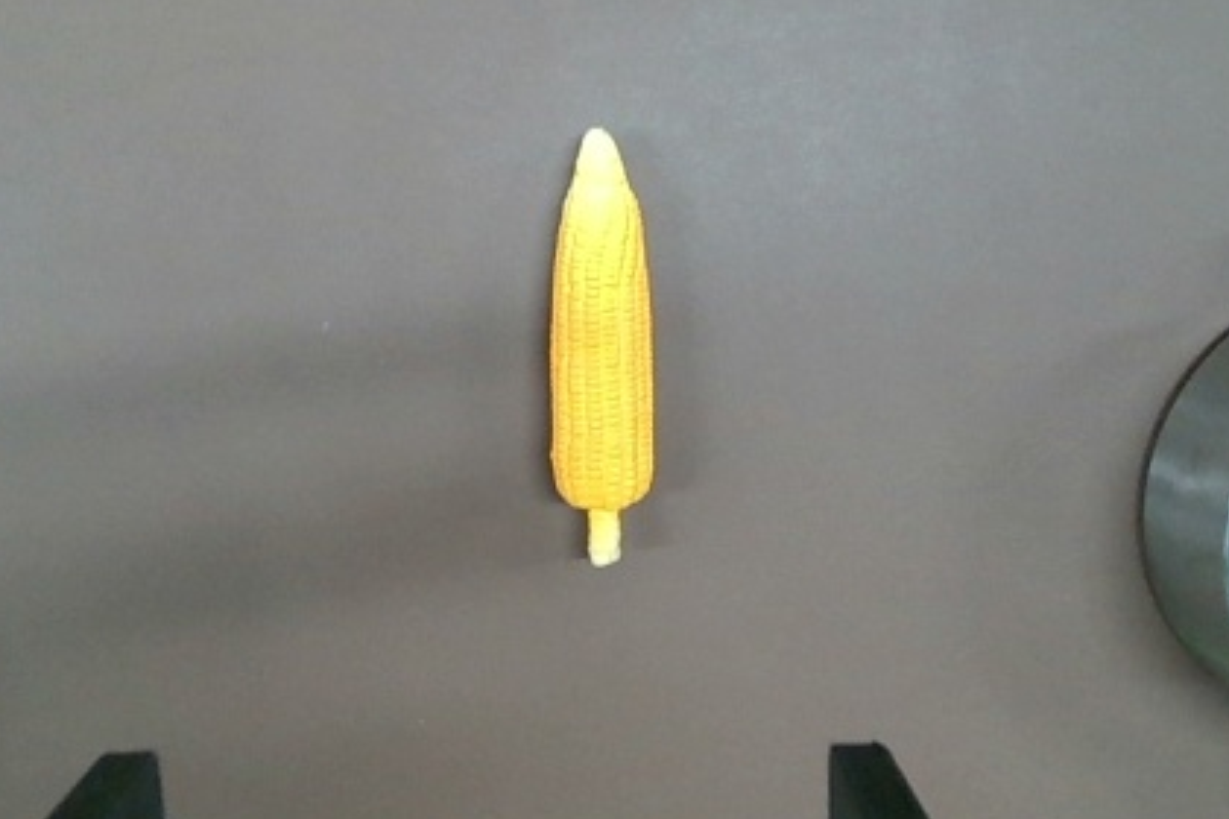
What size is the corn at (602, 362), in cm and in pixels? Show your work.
True size ~ 20.7 cm
Opposite edges: (602, 133), (602, 563)
Size in the image = 563 - 133 = 430 px
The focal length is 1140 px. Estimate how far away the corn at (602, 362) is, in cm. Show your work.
Distance from the camera = focal length * true size / size in the image = 1140 * 20.7 / 430 = 54.9 cm
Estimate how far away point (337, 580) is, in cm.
58.3
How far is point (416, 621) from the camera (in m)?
0.586
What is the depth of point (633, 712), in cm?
59.1
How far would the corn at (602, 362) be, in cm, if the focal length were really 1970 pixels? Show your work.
Distance from the camera = focal length * true size / size in the image = 1970 * 20.7 / 430 = 94.8 cm
